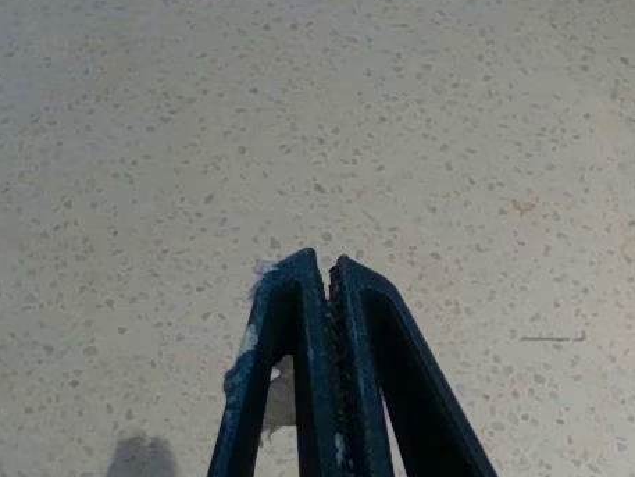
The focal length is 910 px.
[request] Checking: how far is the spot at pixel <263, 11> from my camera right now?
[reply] Roughly 0.422 m.
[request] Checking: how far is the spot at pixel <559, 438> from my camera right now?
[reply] Roughly 0.334 m.
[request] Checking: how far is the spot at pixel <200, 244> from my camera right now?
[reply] Roughly 0.362 m.
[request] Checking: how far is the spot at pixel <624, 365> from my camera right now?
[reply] Roughly 0.350 m.
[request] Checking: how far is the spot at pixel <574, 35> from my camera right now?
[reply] Roughly 0.426 m.
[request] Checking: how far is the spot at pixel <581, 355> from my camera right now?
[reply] Roughly 0.351 m.
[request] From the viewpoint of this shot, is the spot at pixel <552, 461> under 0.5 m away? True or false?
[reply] True.
